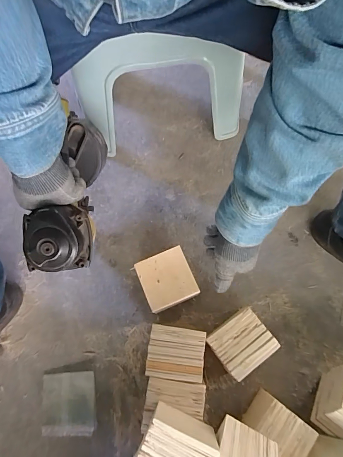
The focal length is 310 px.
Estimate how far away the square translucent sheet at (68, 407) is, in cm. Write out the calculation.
Endpoints: (68, 372), (68, 436)
True span ≈ 11.6 cm
Span in the image = 436 - 372 = 64 px
Distance = focal length * true span / span in the image = 310 * 11.6 / 64 = 56.2 cm
